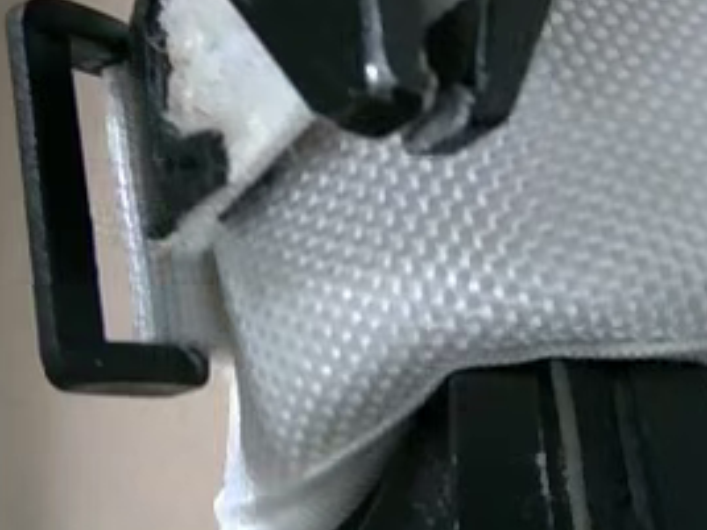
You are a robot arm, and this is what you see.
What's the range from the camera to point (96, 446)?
Close to 13.6 cm.
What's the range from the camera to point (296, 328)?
Close to 7.5 cm.
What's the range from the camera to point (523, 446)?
Close to 6.9 cm.
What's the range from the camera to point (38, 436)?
Close to 13.9 cm.
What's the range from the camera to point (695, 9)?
Close to 8.2 cm.
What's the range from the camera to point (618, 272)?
Close to 7.5 cm.
